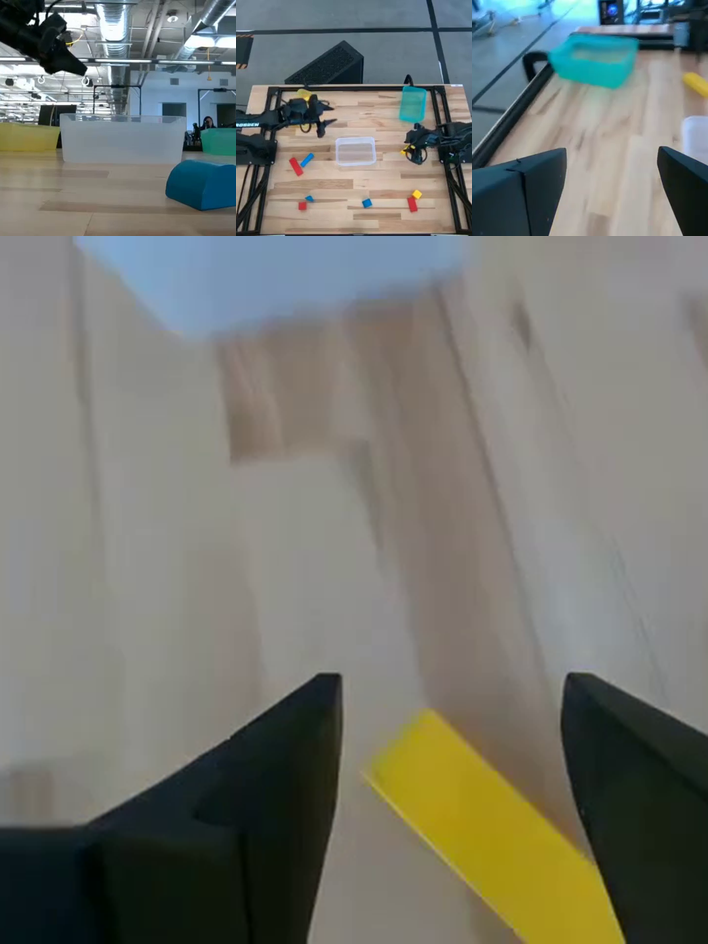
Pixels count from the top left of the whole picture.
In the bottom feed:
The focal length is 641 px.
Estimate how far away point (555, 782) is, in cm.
17.3
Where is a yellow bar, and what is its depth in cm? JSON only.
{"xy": [497, 846], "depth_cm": 15.9}
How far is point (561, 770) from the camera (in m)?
0.174
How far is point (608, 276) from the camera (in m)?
0.216
